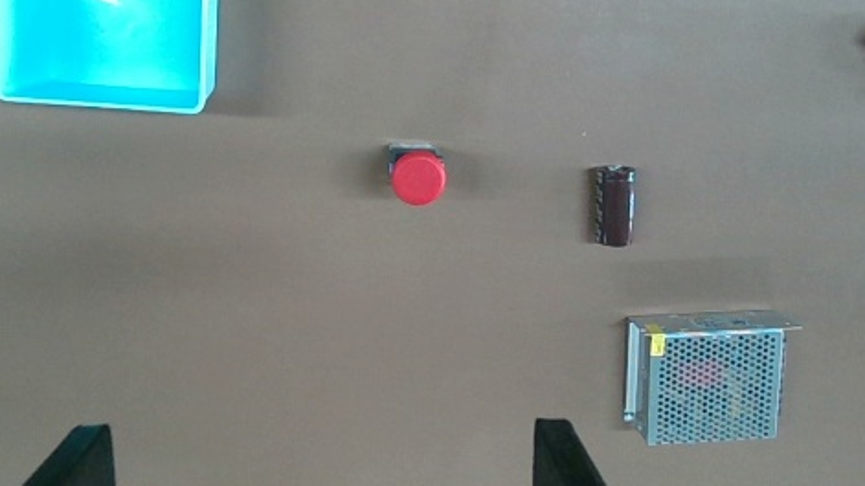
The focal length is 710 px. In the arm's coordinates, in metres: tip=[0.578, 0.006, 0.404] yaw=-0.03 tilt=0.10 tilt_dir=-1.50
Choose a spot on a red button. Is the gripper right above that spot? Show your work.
Red button: at (415, 175)
Going straight down, the gripper lands at: (354, 150)
Error right in the image ≈ 0.044 m
Error up in the image ≈ -0.006 m
Image right, in the arm's axes = (cos(yaw), sin(yaw)) = (cos(-0.03), sin(-0.03)) = (1.000, -0.030)
Image up, in the arm's axes = (-sin(yaw), cos(yaw)) = (0.030, 1.000)
Move = error right · image right + error up · image up = 0.044 · (1.000, -0.030) + (-0.006) · (0.030, 1.000) = (0.044, -0.007) m
Goal = tip + move = (0.578, 0.006) + (0.044, -0.007) = (0.622, -0.001) m
Length of the move = √(0.044² + (-0.007)²) = 0.045 m
Lined up (within 0.02 m)? 0.045 ≥ 0.02, so no
